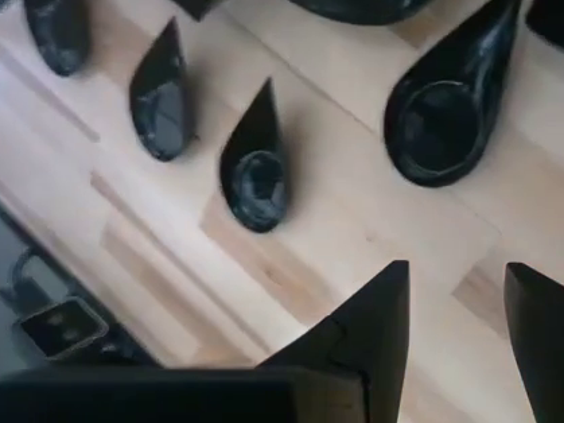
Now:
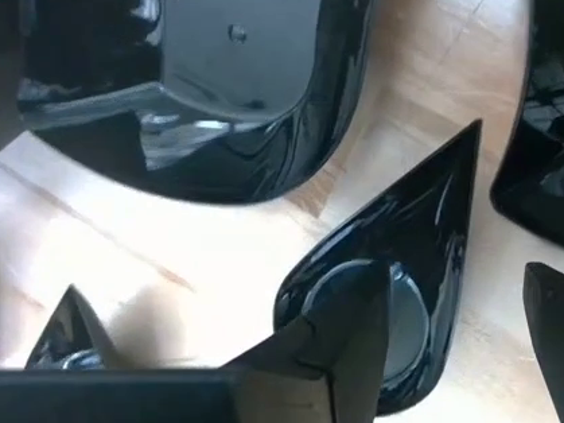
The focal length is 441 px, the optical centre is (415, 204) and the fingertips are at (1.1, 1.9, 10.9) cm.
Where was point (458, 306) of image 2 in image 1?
[500, 114]
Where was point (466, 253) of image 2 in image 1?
[510, 78]
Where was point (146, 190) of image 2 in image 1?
[318, 15]
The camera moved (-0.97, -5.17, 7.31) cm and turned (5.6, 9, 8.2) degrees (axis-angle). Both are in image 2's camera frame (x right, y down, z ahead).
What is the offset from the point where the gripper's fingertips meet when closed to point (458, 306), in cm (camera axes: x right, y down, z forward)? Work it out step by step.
Match in image 1: (500, 114)
Lens distortion: small
Corrected for the turn = (500, 114) rotated by (-5.6, -9, -8.2) degrees = (419, 153)
Disparity in y = 153 - 306 = -153 px
Pixels from centre = 153 - 204 = -51 px
Depth = (focal length · move down - pixels from centre · move ahead) / disparity = (441 · (-5.17) - (-51) · 7.31) / (-153) = (-2279.97 - (-372.81)) / (-153) = -1907.16 / (-153) = 12.5 cm
Right of the camera = (x - centre x) · depth / focal length = (458 - 415) · 12.5 / 441 = 1.2 cm
Down from the camera = (y - centre y) · depth / focal length = (306 - 204) · 12.5 / 441 = 2.9 cm
From the fingertips = (right, down, depth) - fingertips = (1.2, 2.9, 12.5) - (1.1, 1.9, 10.9) = (0.1, 1.0, 1.6) cm
Would the fingertips close on that exact spot? maybe
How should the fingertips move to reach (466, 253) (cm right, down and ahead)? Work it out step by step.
Match in image 1: (510, 78)
Lens distortion: small
Corrected for the turn = (510, 78) rotated by (-5.6, -9, -8.2) degrees = (423, 118)
Disparity in y = 118 - 253 = -135 px
Pixels from centre = 118 - 204 = -86 px
Depth = (focal length · move down - pixels from centre · move ahead) / disparity = (441 · (-5.17) - (-86) · 7.31) / (-135) = (-2279.97 - (-628.66)) / (-135) = -1651.31 / (-135) = 12.2 cm
Right of the camera = (x - centre x) · depth / focal length = (466 - 415) · 12.2 / 441 = 1.4 cm
Down from the camera = (y - centre y) · depth / focal length = (253 - 204) · 12.2 / 441 = 1.4 cm
From the fingertips = (right, down, depth) - fingertips = (1.4, 1.4, 12.2) - (1.1, 1.9, 10.9) = (0.3, -0.5, 1.3) cm
Would the fingertips close on that exact spot? maybe
